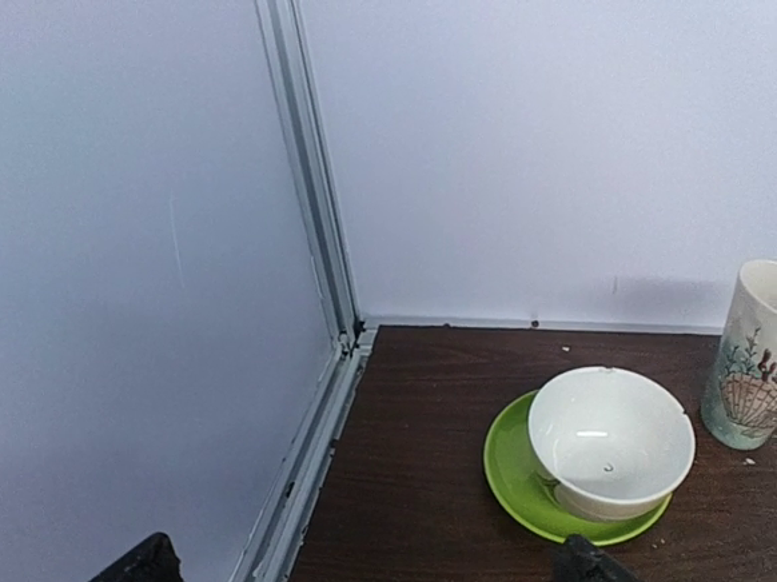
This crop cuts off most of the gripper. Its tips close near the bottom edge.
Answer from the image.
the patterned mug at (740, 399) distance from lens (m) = 0.260
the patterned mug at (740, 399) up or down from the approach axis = down
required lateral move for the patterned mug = right
